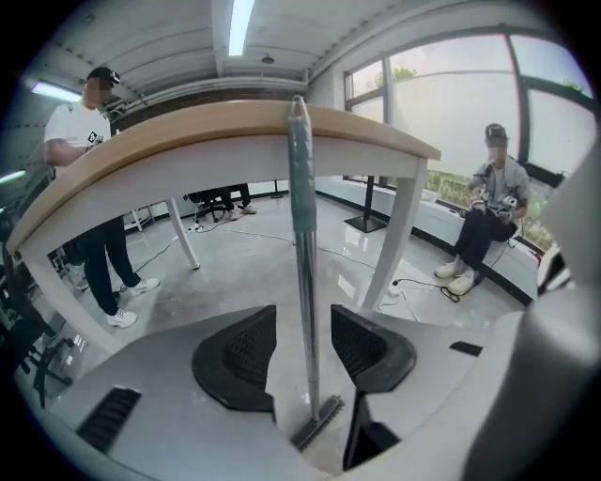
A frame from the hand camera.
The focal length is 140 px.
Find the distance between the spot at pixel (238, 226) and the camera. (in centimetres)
Approximately 168.7 centimetres
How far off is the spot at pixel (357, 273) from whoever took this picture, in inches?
Approximately 36.4 inches
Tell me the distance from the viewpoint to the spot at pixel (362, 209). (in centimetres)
Approximately 206.1 centimetres
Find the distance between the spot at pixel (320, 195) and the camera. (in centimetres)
Approximately 305.8 centimetres
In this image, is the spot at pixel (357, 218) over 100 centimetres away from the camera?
Yes
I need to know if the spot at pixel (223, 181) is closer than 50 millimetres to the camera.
No
